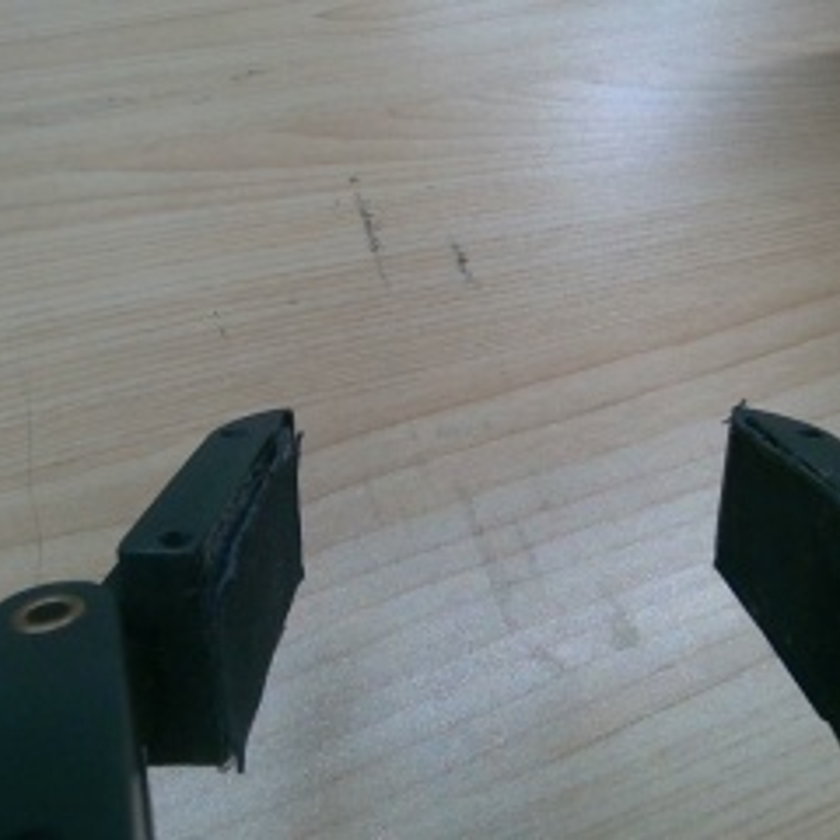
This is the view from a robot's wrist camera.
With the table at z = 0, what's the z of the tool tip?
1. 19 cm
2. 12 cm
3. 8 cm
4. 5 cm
4
